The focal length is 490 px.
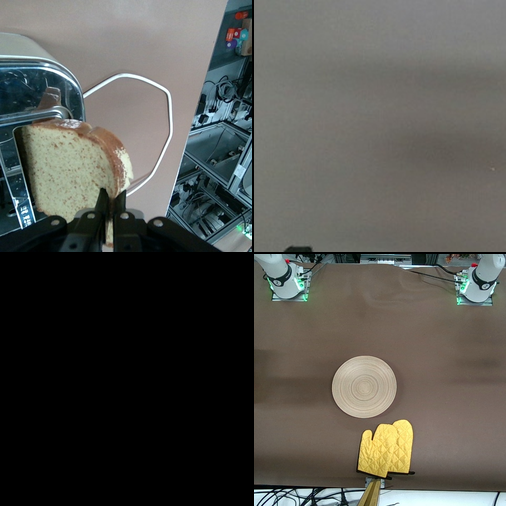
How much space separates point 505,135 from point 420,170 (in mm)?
109

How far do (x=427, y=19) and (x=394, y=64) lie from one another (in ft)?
0.208

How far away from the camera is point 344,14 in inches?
21.60

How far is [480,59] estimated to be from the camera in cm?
52.9

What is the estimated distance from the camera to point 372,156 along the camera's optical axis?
1.949 ft

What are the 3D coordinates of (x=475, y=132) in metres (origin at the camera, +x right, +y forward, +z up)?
(0.109, 0.557, -0.008)

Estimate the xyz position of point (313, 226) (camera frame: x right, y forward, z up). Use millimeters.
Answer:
(-77, 639, -121)

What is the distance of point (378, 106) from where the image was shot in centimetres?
57.3

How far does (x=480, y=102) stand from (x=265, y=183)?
0.909 ft

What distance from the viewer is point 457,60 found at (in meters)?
0.535

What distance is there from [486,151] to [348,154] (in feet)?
0.532

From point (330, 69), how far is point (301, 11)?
0.071 metres

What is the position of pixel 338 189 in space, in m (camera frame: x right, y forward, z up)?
(-0.046, 0.617, -0.075)

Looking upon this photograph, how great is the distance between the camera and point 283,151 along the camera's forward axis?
0.616 metres

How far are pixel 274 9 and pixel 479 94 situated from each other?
0.246 metres

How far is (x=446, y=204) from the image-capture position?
0.594 metres

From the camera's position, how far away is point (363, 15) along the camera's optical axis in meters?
0.544

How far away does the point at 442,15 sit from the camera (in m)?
0.524
